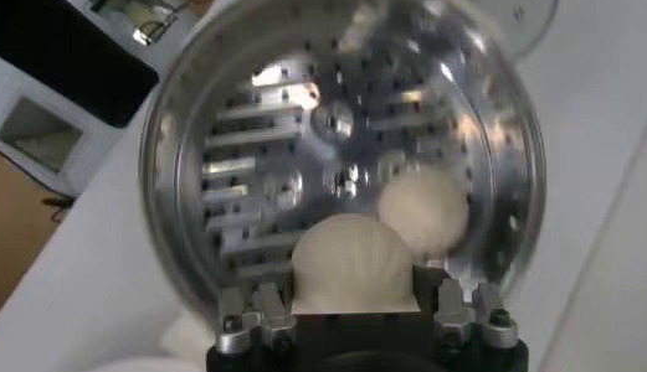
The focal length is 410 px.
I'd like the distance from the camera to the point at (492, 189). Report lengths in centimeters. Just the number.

34.5

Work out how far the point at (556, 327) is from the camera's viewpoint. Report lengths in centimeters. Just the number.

51.1

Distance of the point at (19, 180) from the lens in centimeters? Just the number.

125.2

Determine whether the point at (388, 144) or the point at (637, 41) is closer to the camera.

point at (388, 144)

